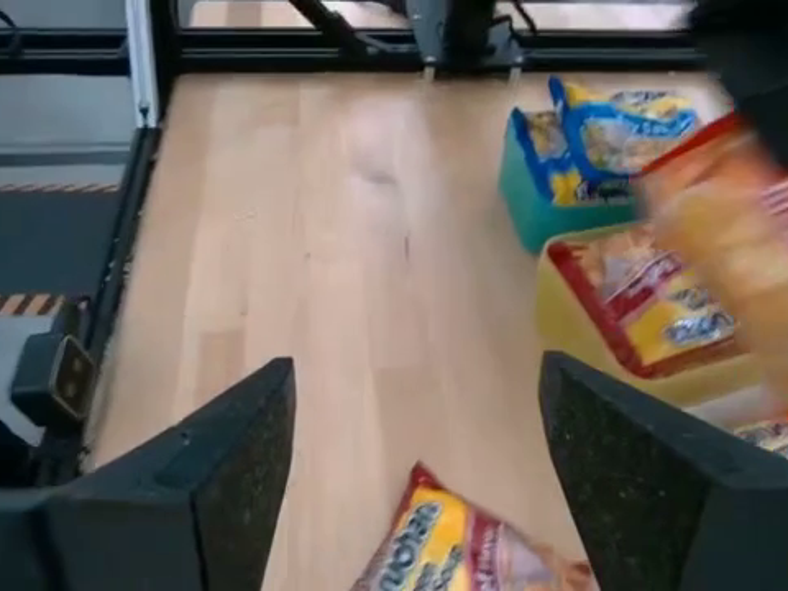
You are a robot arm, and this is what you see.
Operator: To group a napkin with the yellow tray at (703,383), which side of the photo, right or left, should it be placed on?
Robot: right
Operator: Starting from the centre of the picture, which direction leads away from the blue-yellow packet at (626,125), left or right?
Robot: left
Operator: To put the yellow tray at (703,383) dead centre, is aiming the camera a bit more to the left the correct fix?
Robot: no
